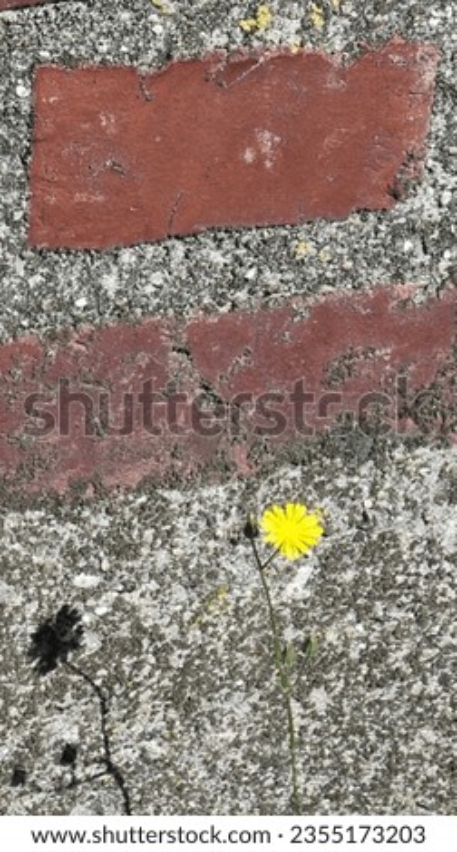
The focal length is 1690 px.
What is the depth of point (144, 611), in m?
0.841
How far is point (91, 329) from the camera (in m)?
0.830
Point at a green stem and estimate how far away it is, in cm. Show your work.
Pixel: (280, 677)
Opposite edges: (254, 542), (298, 811)
Apparent size = √((298 − 254)² + (811 − 542)²) = 273 px
True size ≈ 13.3 cm
Depth = focal length × true size ÷ apparent size = 1690 × 13.3 ÷ 273 = 82.3 cm
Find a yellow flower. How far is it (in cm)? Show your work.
Pixel: (291, 528)
Opposite edges: (262, 522), (321, 533)
Apparent size = √((321 − 262)² + (533 − 522)²) = 60 px
True size ≈ 2.9 cm
Depth = focal length × true size ÷ apparent size = 1690 × 2.9 ÷ 60 = 81.7 cm
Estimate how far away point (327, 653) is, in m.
0.846
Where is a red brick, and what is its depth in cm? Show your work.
Pixel: (225, 142)
Opposite edges: (33, 171), (428, 113)
Apparent size = √((428 − 33)² + (171 − 113)²) = 399 px
True size ≈ 19.4 cm
Depth = focal length × true size ÷ apparent size = 1690 × 19.4 ÷ 399 = 82.2 cm
